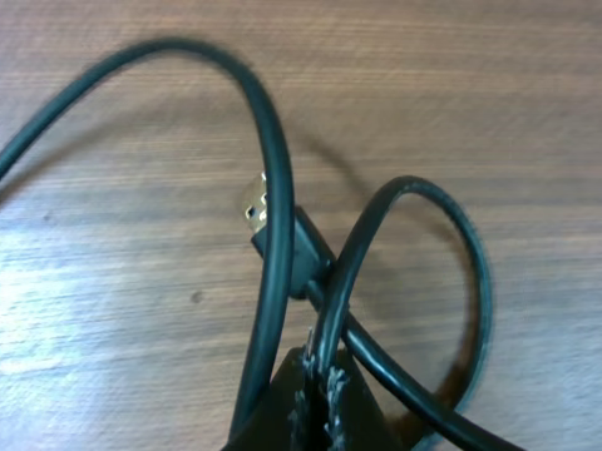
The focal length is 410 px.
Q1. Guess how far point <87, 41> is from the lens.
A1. 17.0 cm

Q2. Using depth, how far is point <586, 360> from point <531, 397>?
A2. 2.8 cm

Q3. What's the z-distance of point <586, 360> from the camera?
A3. 15.0 cm

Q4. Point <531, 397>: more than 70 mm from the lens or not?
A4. yep

